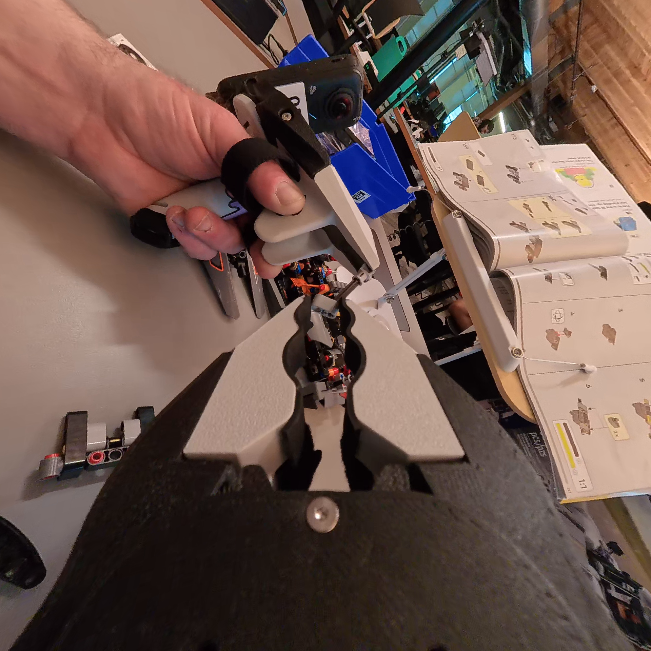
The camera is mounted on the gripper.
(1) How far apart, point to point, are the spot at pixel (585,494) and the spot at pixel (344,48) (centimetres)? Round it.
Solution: ~284 centimetres
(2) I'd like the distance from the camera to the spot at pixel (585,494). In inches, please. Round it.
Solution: ~10 inches
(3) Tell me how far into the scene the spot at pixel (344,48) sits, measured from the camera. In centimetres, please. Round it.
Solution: ~203 centimetres
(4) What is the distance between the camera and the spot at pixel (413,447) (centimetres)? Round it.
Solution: ~6 centimetres
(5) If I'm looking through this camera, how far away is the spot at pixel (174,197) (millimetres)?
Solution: ~182 millimetres
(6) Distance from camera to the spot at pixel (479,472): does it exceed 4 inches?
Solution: no
